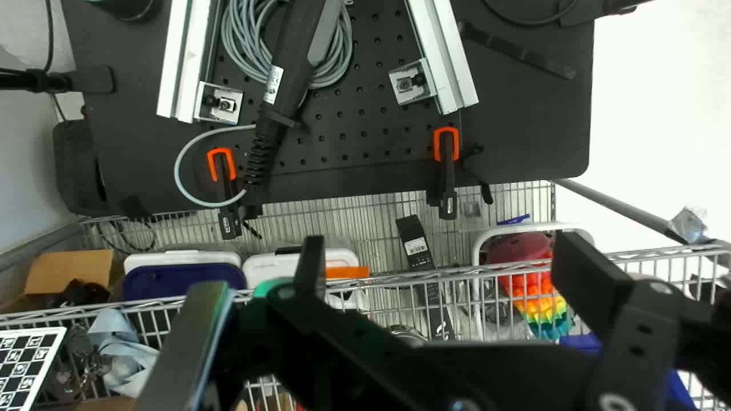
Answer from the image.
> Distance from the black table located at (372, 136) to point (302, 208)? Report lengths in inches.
30.3 inches
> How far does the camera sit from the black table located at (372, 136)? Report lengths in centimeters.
50.5 centimeters
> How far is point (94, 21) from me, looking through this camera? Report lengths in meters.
0.488 meters
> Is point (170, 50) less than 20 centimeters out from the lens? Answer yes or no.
No
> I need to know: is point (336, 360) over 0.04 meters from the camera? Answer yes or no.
Yes
